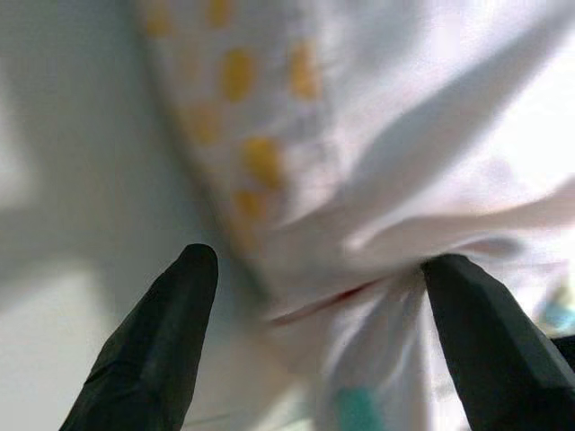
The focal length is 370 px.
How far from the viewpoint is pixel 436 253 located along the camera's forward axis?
0.09 meters

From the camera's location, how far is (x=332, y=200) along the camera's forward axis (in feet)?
0.28

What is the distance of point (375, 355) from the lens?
0.10m

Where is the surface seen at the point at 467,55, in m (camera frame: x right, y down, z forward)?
(0.036, -0.032, 0.072)

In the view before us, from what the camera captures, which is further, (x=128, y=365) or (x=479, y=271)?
(x=479, y=271)

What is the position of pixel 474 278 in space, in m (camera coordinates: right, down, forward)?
(0.043, 0.014, 0.085)

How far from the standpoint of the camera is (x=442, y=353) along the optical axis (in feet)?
0.31

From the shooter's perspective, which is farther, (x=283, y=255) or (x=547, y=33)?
(x=283, y=255)

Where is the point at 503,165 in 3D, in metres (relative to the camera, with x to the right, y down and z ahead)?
(0.050, -0.012, 0.084)

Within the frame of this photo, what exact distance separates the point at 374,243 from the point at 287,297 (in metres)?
0.03

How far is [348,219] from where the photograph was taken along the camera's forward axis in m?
0.09

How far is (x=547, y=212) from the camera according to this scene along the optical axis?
9.1 centimetres

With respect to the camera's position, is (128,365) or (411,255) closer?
(128,365)

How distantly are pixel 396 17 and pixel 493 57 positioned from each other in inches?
0.89

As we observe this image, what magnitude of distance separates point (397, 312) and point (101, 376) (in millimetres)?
69

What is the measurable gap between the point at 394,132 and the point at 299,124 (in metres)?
0.02

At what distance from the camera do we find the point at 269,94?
77 mm

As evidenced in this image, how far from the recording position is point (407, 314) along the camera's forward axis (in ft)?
0.31

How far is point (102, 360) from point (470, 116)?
3.41 inches

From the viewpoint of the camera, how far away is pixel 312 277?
0.327 feet
